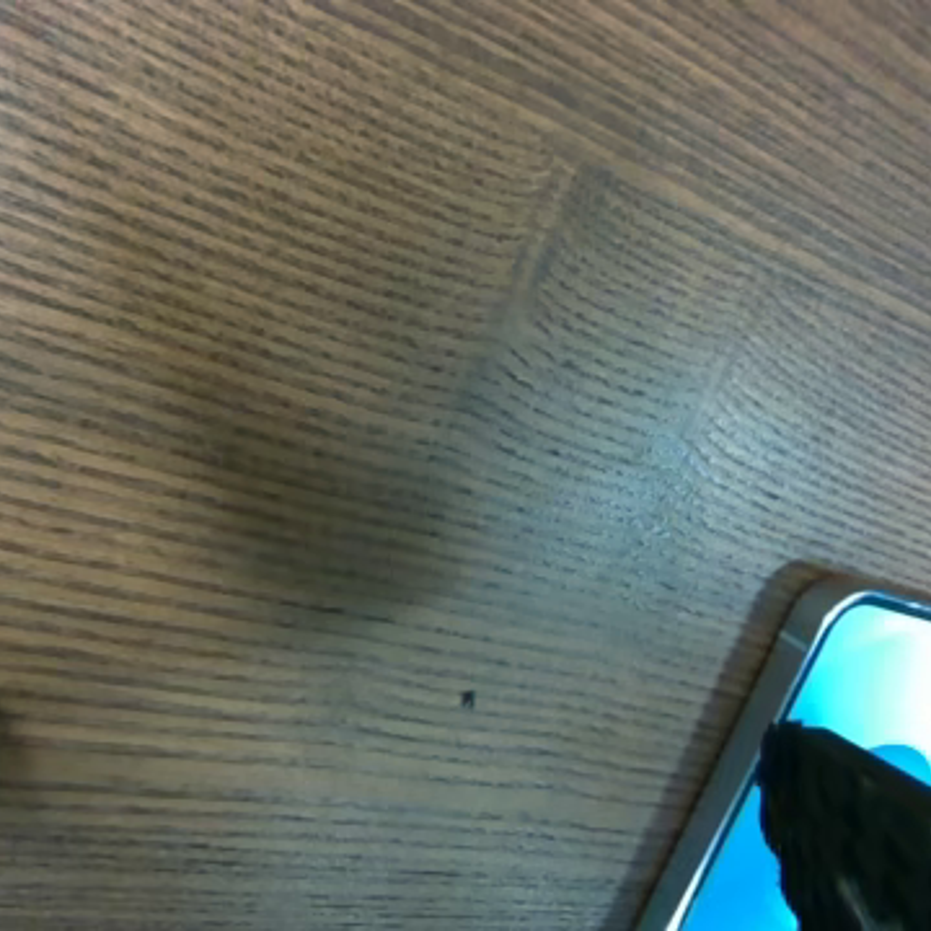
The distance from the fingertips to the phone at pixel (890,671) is 10.3 cm.
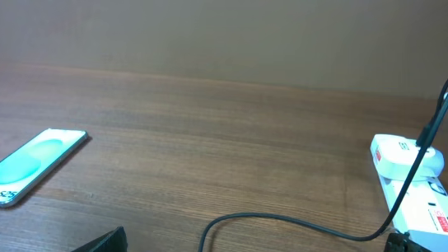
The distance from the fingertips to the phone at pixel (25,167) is 36.9 cm.
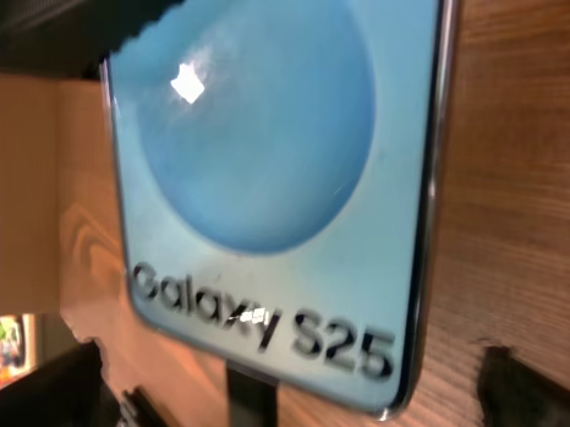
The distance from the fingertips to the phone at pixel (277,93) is 6.3 cm.
